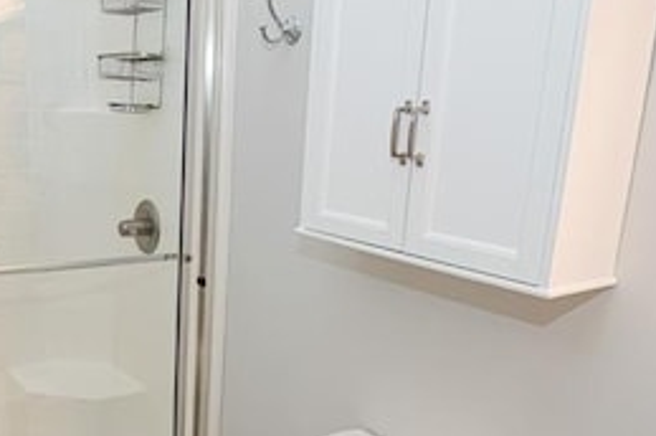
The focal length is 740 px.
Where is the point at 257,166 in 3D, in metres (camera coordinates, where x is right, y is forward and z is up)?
(-0.19, 1.90, 0.13)

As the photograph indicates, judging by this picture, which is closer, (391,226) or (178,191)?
(391,226)

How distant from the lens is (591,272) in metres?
1.24

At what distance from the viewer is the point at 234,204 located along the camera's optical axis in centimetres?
198

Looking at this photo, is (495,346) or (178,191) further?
(178,191)

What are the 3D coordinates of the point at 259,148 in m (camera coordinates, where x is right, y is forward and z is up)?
(-0.18, 1.89, 0.17)

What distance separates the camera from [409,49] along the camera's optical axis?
1321mm

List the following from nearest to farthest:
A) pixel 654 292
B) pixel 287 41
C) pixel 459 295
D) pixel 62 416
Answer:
pixel 654 292 → pixel 459 295 → pixel 287 41 → pixel 62 416

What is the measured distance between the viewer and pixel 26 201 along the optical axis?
7.06 feet

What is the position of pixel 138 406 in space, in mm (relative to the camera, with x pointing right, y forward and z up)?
(-608, 2272, -605)

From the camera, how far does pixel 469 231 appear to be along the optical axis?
1.26 m

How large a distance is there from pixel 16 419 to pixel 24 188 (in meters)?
0.74

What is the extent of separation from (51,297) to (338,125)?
4.19 feet

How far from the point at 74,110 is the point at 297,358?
3.55ft

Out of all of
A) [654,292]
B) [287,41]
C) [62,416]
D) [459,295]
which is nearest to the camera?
[654,292]

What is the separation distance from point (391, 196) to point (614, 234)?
35cm

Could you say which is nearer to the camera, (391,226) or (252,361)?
(391,226)

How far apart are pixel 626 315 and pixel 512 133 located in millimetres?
350

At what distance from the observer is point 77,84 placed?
226 cm

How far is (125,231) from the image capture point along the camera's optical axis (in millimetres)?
2218

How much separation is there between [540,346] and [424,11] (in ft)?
1.98

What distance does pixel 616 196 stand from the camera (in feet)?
4.09

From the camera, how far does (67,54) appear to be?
2.22 m
